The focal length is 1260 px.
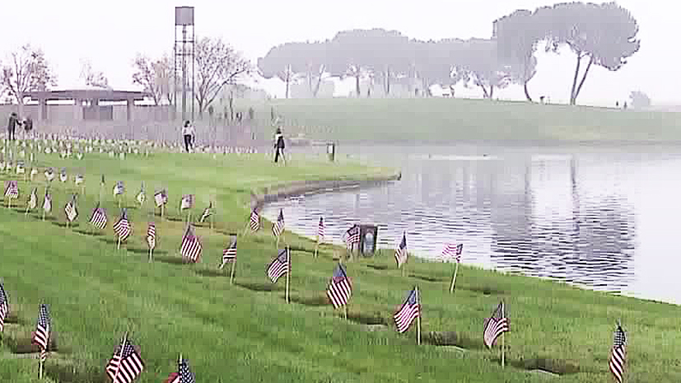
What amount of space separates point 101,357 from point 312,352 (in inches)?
89.6

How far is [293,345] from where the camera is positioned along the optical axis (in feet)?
45.1

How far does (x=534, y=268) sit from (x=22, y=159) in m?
30.3

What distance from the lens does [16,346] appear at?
13.0 metres

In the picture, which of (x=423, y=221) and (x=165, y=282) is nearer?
(x=165, y=282)

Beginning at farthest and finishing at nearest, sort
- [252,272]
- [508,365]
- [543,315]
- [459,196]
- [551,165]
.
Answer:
[551,165], [459,196], [252,272], [543,315], [508,365]

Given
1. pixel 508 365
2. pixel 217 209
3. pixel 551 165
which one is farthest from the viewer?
pixel 551 165

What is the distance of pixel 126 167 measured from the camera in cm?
5161

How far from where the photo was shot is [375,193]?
164 feet

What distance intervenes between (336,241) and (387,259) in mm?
5939

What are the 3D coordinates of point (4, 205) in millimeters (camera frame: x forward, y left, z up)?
(31898, 8620, -366)

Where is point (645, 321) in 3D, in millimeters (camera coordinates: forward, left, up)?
(17226, -4058, -1734)

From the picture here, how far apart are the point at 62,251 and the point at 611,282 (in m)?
10.7

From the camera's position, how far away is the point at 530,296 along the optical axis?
19494 millimetres

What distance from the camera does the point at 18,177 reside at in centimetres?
4262

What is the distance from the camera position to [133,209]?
3333 cm

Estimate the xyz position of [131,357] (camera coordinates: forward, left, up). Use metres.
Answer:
(10.46, 1.74, -1.38)

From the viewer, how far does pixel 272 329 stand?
14612mm

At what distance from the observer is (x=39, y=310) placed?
1436cm

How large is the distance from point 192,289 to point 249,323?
3.05m

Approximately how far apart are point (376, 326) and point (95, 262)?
6.70 meters

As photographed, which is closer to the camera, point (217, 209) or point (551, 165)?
point (217, 209)

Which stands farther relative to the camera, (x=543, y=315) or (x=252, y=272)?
(x=252, y=272)
